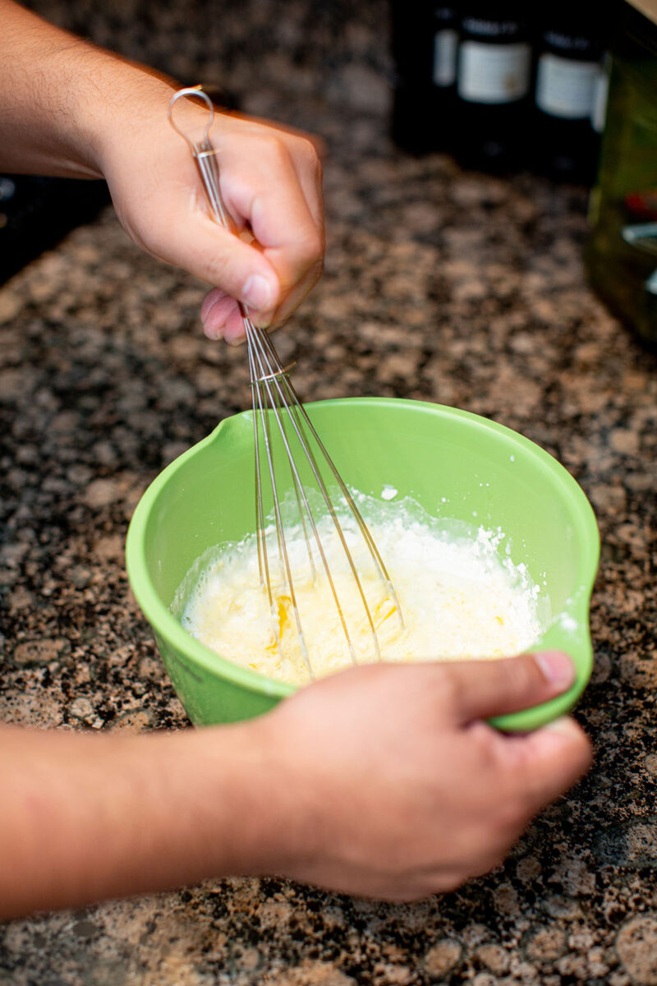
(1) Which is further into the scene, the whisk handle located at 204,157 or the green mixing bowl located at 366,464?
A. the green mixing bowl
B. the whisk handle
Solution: A
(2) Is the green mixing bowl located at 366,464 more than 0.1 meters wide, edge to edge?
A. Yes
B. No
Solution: A
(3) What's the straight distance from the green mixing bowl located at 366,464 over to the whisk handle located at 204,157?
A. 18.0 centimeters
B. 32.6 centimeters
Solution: A
